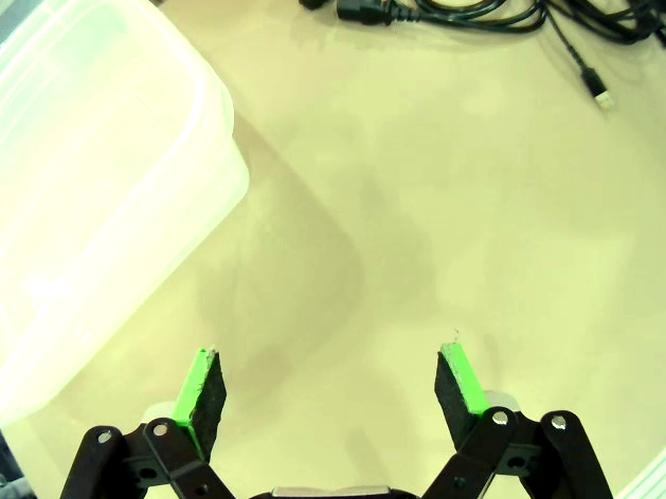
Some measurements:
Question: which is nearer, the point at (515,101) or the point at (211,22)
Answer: The point at (515,101) is nearer the lens.

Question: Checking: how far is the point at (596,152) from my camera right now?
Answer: It's about 9.3 inches away.

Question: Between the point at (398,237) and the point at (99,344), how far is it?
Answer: That's roughly 9.2 inches.

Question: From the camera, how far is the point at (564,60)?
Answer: I'd estimate 9.8 inches.

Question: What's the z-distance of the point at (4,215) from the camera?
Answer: 10.5 inches, roughly.

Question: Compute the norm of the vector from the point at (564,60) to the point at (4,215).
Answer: Around 20.3 inches.

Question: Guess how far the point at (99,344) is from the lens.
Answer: Somewhere near 9.7 inches.

